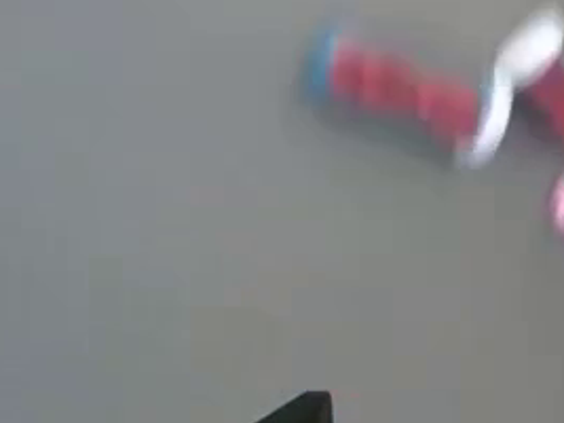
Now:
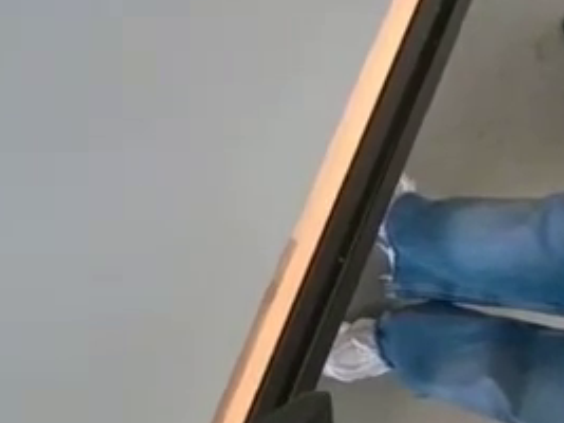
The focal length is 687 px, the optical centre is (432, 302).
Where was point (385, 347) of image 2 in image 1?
out of view
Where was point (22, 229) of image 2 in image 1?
out of view
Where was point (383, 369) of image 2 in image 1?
out of view
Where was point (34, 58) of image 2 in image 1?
out of view
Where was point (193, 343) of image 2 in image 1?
out of view
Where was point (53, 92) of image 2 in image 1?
out of view
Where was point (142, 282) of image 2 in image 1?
out of view
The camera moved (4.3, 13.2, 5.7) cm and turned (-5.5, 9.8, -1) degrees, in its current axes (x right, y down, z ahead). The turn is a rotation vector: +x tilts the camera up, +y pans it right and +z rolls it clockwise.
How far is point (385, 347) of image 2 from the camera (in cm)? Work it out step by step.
Same point in image 1: out of view, so can't triangulate
Depth by eye ≈ 111.5 cm
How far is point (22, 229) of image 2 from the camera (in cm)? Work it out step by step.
Same point in image 1: out of view, so can't triangulate
Depth by eye ≈ 18.0 cm
